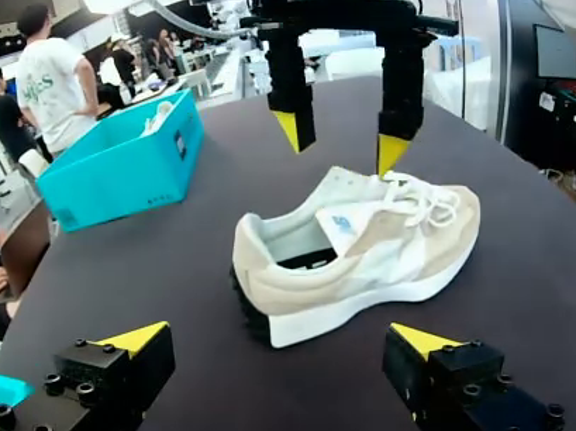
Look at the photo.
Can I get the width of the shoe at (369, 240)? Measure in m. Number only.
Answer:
0.134
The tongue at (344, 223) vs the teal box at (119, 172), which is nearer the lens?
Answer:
tongue
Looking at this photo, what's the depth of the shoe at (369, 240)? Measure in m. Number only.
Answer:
0.224
